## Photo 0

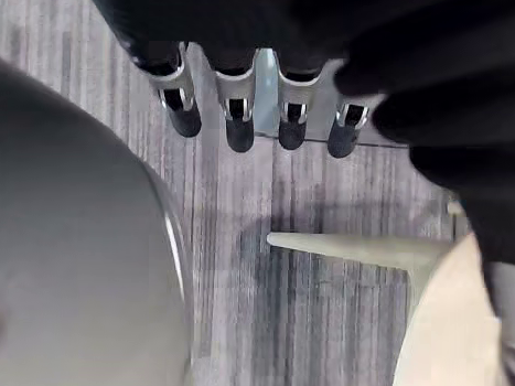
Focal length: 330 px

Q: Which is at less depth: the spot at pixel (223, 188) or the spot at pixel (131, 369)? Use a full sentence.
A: Of the spot at pixel (223, 188) and the spot at pixel (131, 369), nearest the camera position is the spot at pixel (131, 369).
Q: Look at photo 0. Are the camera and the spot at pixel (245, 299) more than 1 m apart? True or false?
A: false
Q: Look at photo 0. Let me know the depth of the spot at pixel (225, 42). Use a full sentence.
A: The range from the camera to the spot at pixel (225, 42) is 0.08 m.
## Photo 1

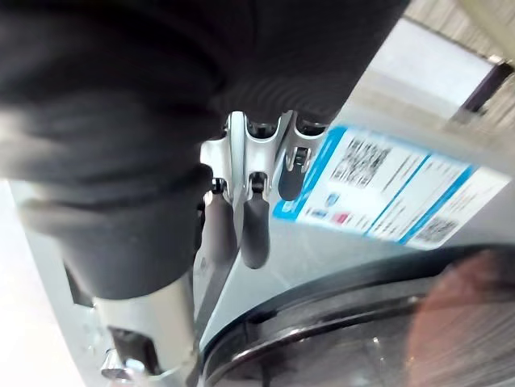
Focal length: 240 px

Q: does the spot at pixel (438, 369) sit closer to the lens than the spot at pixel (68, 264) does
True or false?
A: false
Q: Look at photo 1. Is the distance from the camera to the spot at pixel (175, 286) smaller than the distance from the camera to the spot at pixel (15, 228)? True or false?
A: true
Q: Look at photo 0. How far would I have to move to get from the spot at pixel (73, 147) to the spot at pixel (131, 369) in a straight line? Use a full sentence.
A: In the real scene, the spot at pixel (73, 147) and the spot at pixel (131, 369) are separated by 0.08 m, point to point.
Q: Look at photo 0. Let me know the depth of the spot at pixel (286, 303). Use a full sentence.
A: The range from the camera to the spot at pixel (286, 303) is 0.58 m.
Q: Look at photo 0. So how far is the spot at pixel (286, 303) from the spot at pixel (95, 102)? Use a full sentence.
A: The spot at pixel (286, 303) and the spot at pixel (95, 102) sit about 0.44 m from each other.
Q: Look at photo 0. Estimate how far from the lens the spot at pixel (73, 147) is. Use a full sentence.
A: Seen from the camera, the spot at pixel (73, 147) lies at a depth of 0.12 m.
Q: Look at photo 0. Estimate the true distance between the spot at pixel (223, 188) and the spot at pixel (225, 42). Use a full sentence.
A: The real-world distance between the spot at pixel (223, 188) and the spot at pixel (225, 42) is approximately 0.50 m.
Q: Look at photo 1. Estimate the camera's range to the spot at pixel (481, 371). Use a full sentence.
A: The distance from the camera to the spot at pixel (481, 371) is 0.15 m.
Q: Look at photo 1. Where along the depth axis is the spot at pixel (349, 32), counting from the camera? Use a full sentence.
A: The distance from the camera to the spot at pixel (349, 32) is 0.06 m.
